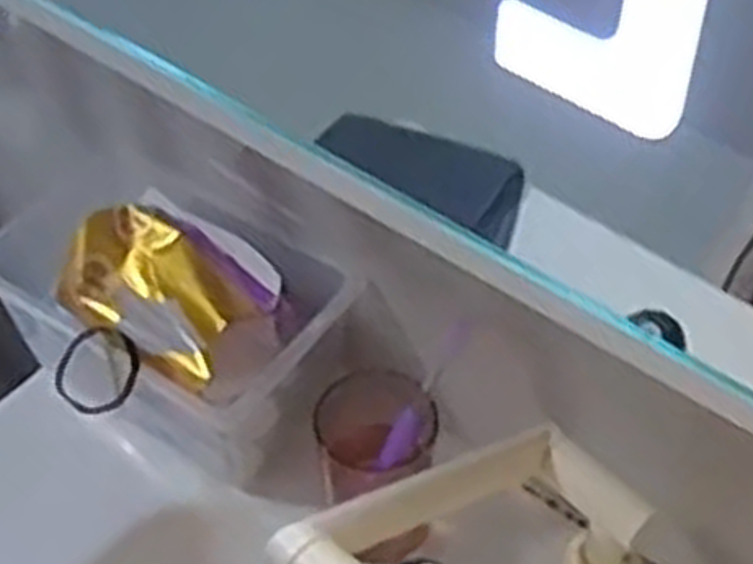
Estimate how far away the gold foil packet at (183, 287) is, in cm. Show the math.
Endpoints: (78, 227), (274, 357)
Real size ≈ 13.8 cm
Size in the image = √((274 − 78)² + (357 − 227)²) = 235 px
Focal length ≈ 1260 px
Depth = focal length × real size ÷ size in the image = 1260 × 13.8 ÷ 235 = 74.0 cm
